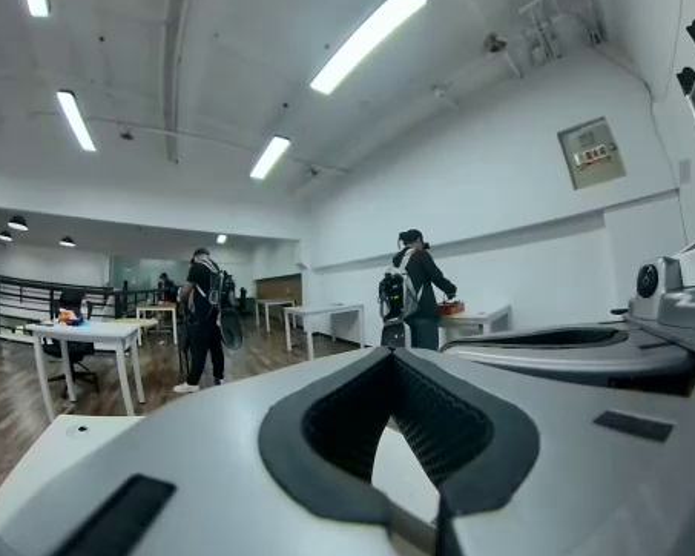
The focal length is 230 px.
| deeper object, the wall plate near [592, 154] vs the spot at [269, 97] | spot at [269, 97] |
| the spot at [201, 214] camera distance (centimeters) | 381 |
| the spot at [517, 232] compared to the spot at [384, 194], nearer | spot at [517, 232] |
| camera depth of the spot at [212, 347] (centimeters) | 242 |
